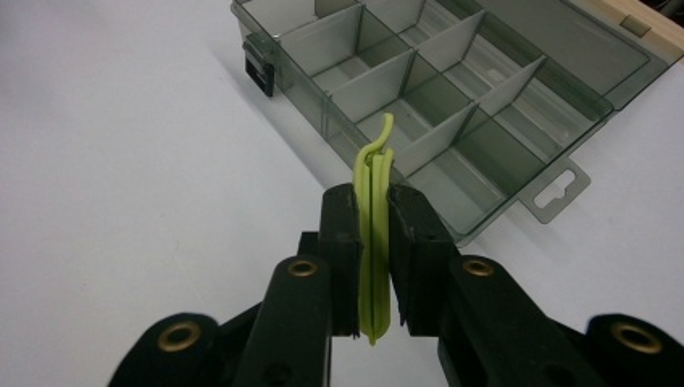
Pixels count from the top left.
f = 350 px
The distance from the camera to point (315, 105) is 0.195 m.
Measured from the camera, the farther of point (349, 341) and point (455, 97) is point (455, 97).
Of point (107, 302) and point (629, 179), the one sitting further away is point (629, 179).
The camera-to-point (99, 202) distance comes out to 0.187 m.
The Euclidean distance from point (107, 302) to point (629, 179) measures 0.306 m.
